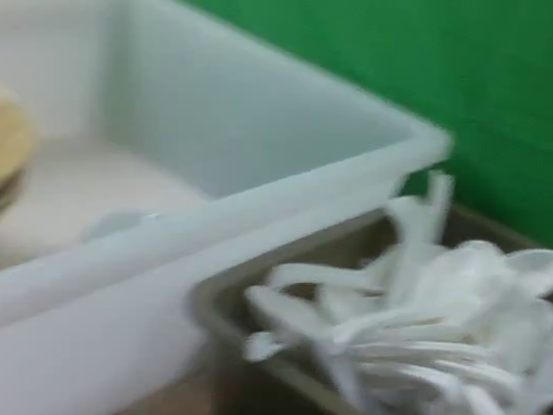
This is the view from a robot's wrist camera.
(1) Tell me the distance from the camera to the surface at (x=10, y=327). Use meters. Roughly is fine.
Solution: 0.46 metres
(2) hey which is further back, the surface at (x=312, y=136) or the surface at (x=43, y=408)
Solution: the surface at (x=312, y=136)
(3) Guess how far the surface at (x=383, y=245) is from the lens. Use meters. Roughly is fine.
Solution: 0.70 metres
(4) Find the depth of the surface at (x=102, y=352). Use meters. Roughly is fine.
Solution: 0.53 metres
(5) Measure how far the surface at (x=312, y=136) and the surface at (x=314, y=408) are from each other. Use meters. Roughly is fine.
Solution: 0.34 metres
